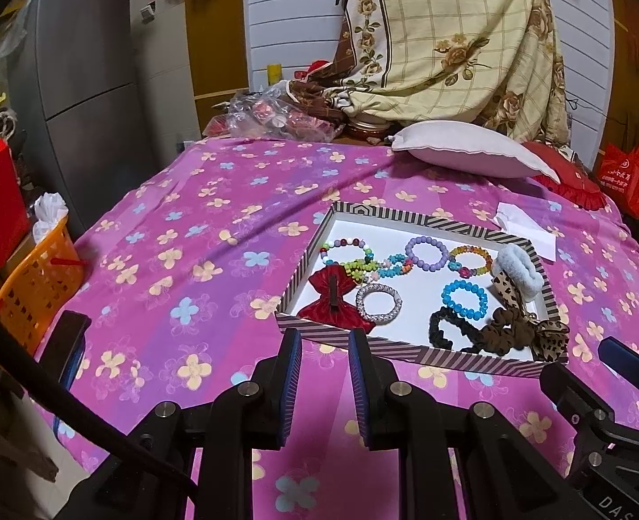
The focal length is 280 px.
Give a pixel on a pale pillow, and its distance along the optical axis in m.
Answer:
[468, 154], 0.487 m

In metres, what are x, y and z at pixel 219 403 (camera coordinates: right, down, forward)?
(-0.030, 0.042, 0.069)

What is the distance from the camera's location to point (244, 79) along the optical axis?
3.503 ft

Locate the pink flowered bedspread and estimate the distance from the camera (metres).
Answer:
(219,251), 0.385 metres

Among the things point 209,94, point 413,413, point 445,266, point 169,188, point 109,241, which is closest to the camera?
point 413,413

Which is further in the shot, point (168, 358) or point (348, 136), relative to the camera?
point (348, 136)

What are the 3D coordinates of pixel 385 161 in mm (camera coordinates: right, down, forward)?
(158, -239, 620)

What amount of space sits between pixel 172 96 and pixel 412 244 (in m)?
1.57

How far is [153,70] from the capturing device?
42.93 inches

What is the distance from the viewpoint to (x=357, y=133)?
2.864 feet

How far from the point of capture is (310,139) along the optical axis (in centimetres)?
82.6

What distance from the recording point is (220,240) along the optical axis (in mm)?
402

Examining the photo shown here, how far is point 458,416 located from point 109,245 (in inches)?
23.38

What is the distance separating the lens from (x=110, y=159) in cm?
92.9

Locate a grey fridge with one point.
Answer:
[89, 90]

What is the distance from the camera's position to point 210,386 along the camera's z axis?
24.2 centimetres

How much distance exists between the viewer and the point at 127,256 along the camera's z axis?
40.1 centimetres

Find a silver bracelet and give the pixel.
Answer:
(379,318)

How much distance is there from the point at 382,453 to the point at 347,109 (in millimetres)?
921

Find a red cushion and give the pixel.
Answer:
[567, 180]

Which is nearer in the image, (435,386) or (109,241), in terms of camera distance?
(435,386)

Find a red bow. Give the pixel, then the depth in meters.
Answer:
(333, 299), 0.295 meters

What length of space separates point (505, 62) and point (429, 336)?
0.96 metres
